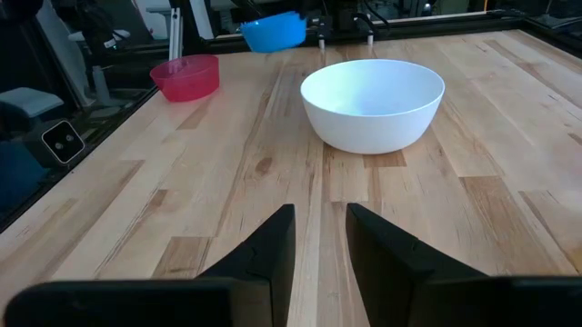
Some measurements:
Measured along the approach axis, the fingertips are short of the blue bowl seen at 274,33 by sixteen inches.
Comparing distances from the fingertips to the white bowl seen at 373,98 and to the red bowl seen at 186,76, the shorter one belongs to the white bowl.
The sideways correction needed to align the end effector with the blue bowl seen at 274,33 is two inches to the left.
